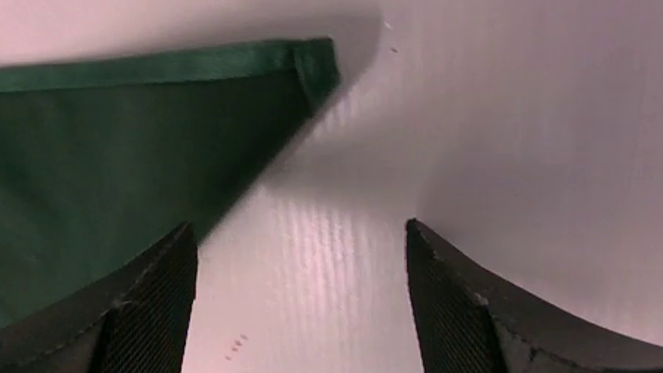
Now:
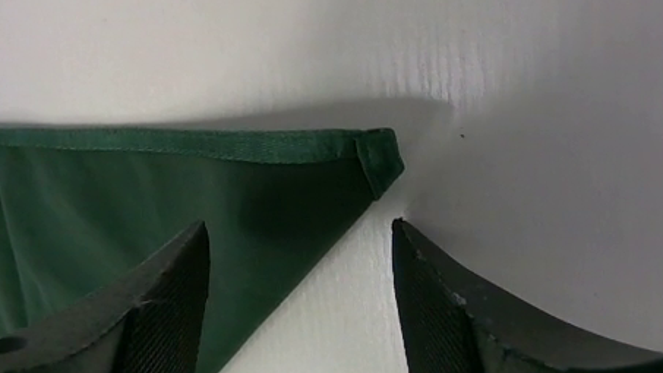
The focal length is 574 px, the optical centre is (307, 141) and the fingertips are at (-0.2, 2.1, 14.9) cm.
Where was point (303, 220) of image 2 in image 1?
[234, 142]
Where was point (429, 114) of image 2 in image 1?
[367, 20]
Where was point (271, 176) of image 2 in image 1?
[199, 97]
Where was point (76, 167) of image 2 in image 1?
out of view
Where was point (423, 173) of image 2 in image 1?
[361, 86]
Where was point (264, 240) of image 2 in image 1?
[192, 166]
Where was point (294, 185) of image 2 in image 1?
[224, 104]
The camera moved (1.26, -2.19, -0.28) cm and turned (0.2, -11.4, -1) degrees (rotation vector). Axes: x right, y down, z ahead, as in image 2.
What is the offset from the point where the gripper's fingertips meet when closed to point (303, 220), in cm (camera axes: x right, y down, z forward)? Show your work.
In image 1: (234, 142)
Lens distortion: small
Corrected for the turn = (234, 142) rotated by (-0.2, 11.4, 1) degrees = (349, 144)
Disparity in y = 144 − 220 = -76 px
Pixels from centre = 144 − 141 = 3 px
Depth = (focal length × move down − pixels from centre × move ahead) / disparity = (574 × (-2.19) − 3 × (-0.28)) / (-76) = (-1257.06 − (-0.84)) / (-76) = -1256.22 / (-76) = 16.5 cm
Right of the camera = (x − centre x) × depth / focal length = (303 − 307) × 16.5 / 574 = -0.1 cm
Down from the camera = (y − centre y) × depth / focal length = (220 − 141) × 16.5 / 574 = 2.3 cm
Offset = (right, down, depth) − fingertips = (-0.1, 2.3, 16.5) − (-0.2, 2.1, 14.9) = (0.1, 0.2, 1.6) cm
If I closed now, would that point be between the fingertips? maybe
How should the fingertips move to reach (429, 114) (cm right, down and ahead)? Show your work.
In image 1: (367, 20)
Lens distortion: small
Corrected for the turn = (367, 20) rotated by (-0.2, 11.4, 1) degrees = (489, 19)
Disparity in y = 19 − 114 = -95 px
Pixels from centre = 19 − 141 = -122 px
Depth = (focal length × move down − pixels from centre × move ahead) / disparity = (574 × (-2.19) − (-122) × (-0.28)) / (-95) = (-1257.06 − 34.16) / (-95) = -1291.22 / (-95) = 13.6 cm
Right of the camera = (x − centre x) × depth / focal length = (429 − 307) × 13.6 / 574 = 2.9 cm
Down from the camera = (y − centre y) × depth / focal length = (114 − 141) × 13.6 / 574 = -0.6 cm
Offset = (right, down, depth) − fingertips = (2.9, -0.6, 13.6) − (-0.2, 2.1, 14.9) = (3.1, -2.7, -1.3) cm
If I closed now, would that point be between the fingertips? no
